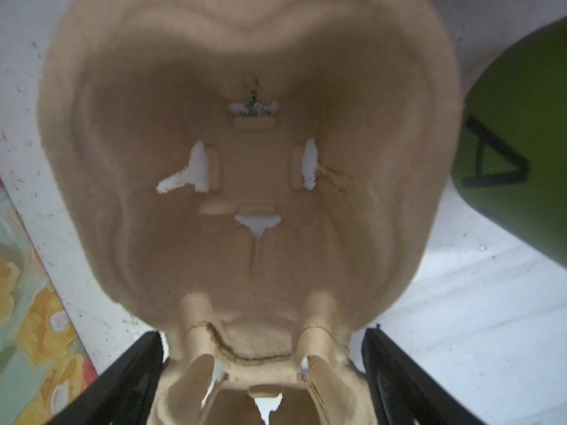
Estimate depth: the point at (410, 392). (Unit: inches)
2.8 in.
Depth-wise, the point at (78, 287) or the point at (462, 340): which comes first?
The point at (78, 287).
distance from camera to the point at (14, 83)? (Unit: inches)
3.5 in.
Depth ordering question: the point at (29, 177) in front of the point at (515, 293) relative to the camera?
Yes.
